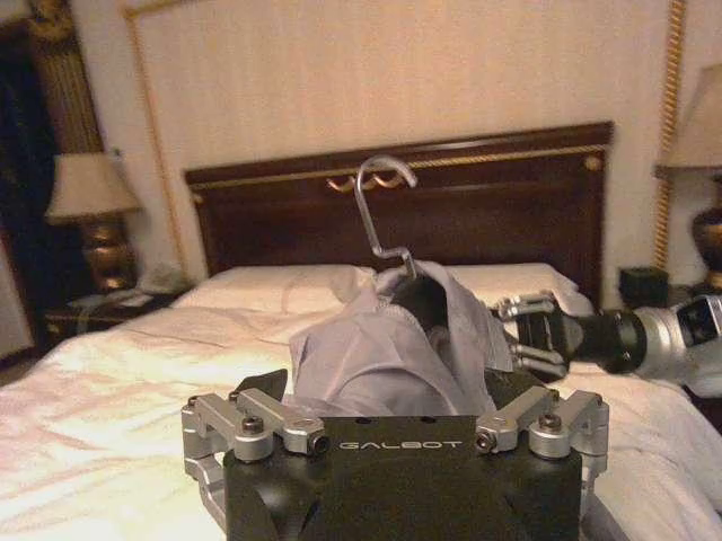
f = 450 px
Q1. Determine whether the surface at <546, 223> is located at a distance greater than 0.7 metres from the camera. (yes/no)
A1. yes

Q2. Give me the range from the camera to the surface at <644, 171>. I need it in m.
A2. 1.66 metres

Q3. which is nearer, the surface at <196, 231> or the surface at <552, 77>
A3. the surface at <552, 77>

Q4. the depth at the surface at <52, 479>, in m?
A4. 0.88 metres

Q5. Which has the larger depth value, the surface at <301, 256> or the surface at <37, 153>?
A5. the surface at <37, 153>

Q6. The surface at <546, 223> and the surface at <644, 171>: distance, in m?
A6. 0.39 metres

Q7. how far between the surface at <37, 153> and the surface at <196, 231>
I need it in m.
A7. 1.45 metres

